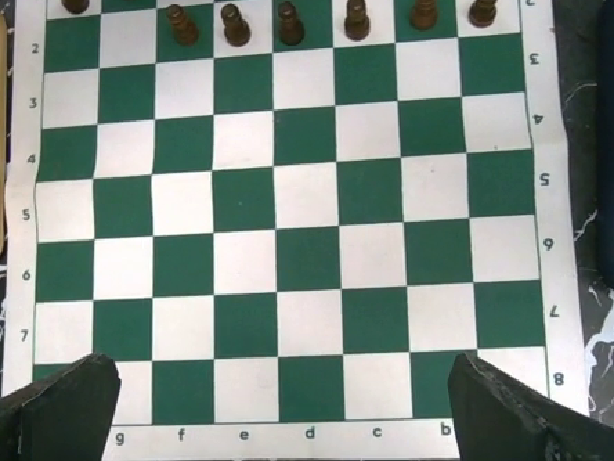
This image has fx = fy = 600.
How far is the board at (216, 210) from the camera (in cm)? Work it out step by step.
Real size ~ 33.4 cm
Edge pixels: (7, 210), (569, 210)
Apparent size = 569 - 7 = 562 px
Distance = focal length * real size / apparent size = 600 * 33.4 / 562 = 35.7 cm
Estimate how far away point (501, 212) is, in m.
0.337
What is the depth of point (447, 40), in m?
0.353
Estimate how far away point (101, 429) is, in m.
0.138
